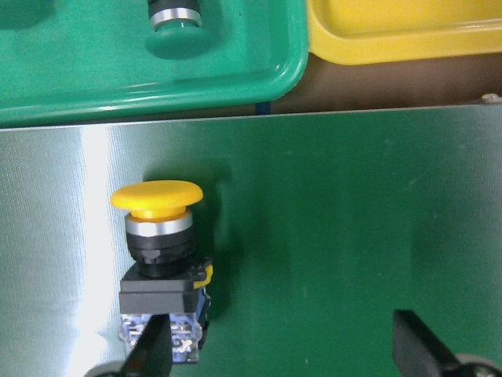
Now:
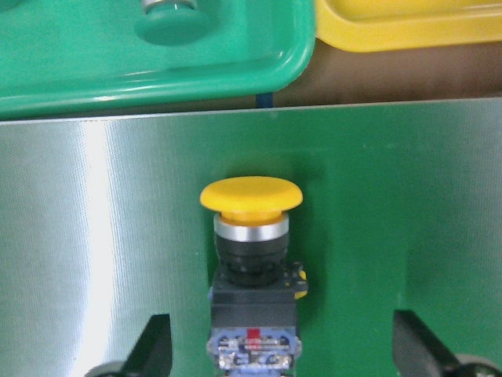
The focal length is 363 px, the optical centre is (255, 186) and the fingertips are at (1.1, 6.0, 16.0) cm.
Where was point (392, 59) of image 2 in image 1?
[381, 70]
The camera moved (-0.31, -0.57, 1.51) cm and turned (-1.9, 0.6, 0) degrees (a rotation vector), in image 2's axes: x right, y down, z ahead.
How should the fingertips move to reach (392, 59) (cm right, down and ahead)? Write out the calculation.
Match in image 1: (381, 70)
Lens distortion: small
With the camera's turn undone = (381, 70) rotated by (1.9, -0.6, 0) degrees = (378, 57)
Disparity in x = 378 - 392 = -14 px
Pixels from centre = 378 - 255 = 123 px
Depth = (focal length × move right - pixels from centre × move ahead) / disparity = (363 × (-0.31) - 123 × 1.51) / (-14) = (-112.53 - 185.73) / (-14) = -298.26 / (-14) = 21.3 cm
Right of the camera = (x - centre x) × depth / focal length = (392 - 255) × 21.3 / 363 = 8.0 cm
Down from the camera = (y - centre y) × depth / focal length = (59 - 186) × 21.3 / 363 = -7.5 cm
From the fingertips = (right, down, depth) - fingertips = (8.0, -7.5, 21.3) - (1.1, 6.0, 16.0) = (6.9, -13.5, 5.3) cm
Between the fingers? no
